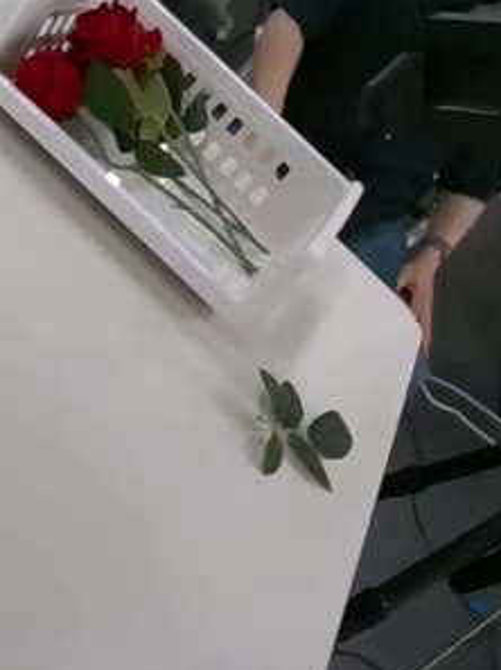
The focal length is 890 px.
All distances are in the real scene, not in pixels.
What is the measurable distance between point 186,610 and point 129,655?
0.062 metres

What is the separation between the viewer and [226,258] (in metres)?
0.923

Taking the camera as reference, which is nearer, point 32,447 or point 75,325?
point 32,447

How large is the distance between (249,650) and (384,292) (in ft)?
2.213

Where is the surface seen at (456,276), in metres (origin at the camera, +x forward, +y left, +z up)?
(4.124, -0.949, 0.279)

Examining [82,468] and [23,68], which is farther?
[23,68]

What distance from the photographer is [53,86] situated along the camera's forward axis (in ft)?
2.640

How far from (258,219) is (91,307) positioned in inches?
13.48

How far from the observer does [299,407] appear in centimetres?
82.9

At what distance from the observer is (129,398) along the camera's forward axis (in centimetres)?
68.9

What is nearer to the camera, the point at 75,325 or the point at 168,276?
the point at 75,325

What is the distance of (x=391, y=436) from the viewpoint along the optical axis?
93.8 centimetres

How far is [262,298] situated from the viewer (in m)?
0.824

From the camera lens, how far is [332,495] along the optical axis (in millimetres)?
795

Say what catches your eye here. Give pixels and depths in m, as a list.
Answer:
- red flowers (104, 59): 0.823 m

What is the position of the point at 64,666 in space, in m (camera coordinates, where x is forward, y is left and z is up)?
(0.502, 0.103, -0.182)

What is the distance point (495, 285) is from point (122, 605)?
13.374ft

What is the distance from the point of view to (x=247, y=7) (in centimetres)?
442.7
